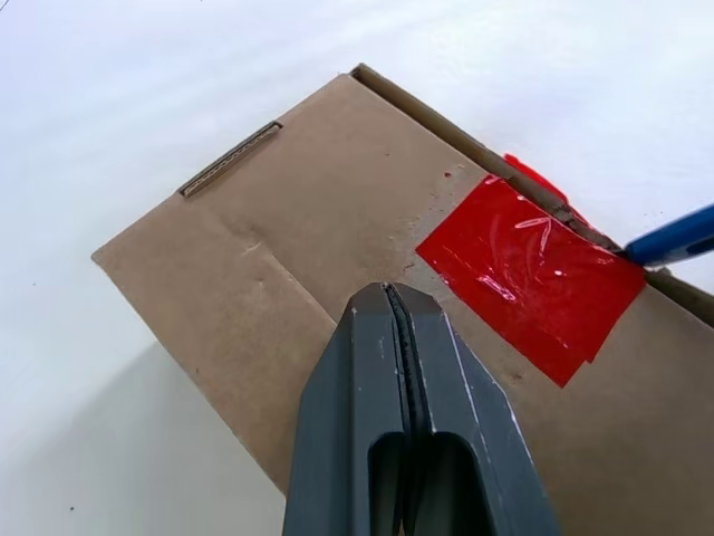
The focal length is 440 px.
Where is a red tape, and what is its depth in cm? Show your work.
Pixel: (530, 275)
Edges: (458, 206), (608, 334)
Span in the image = √((608 − 458)² + (334 − 206)²) = 197 px
Physical span ≈ 4.8 cm
Depth = focal length × physical span ÷ span in the image = 440 × 4.8 ÷ 197 = 10.7 cm
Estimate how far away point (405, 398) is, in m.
0.061
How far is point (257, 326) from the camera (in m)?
0.103
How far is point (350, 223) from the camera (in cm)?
11.5
